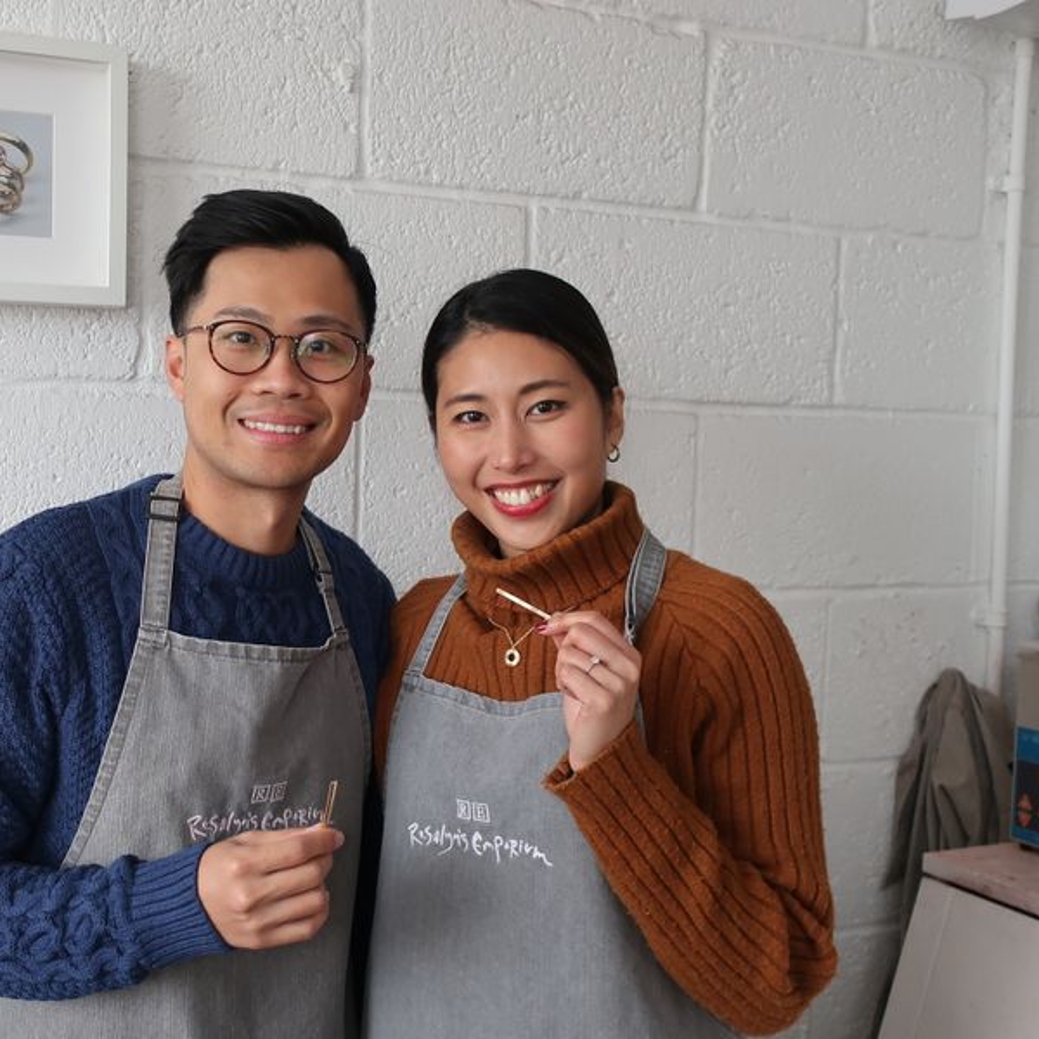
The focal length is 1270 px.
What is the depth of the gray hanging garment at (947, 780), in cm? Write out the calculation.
Opposite edges: (935, 677), (906, 921)
True span ~ 36.6 cm
Span in the image = sqrt((935 - 906)**2 + (921 - 677)**2) = 246 px
Depth = focal length * true span / span in the image = 1270 * 36.6 / 246 = 189.0 cm
